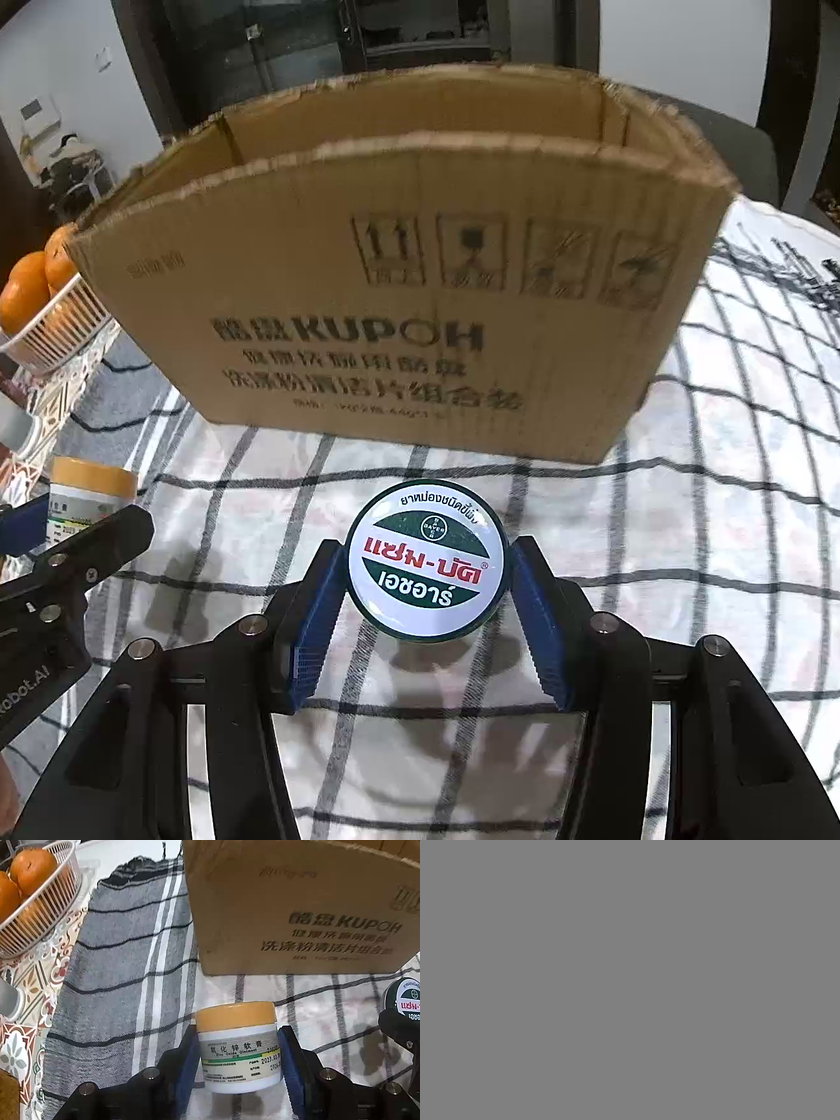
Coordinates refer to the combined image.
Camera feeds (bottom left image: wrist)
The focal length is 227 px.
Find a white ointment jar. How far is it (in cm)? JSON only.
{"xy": [239, 1052], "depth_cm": 9.2}
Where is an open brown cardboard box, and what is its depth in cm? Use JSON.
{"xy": [315, 900], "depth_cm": 13.2}
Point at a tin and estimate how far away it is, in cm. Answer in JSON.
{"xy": [409, 1004], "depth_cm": 13.1}
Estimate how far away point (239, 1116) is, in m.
0.16
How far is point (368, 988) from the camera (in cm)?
22.1
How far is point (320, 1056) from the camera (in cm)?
18.5
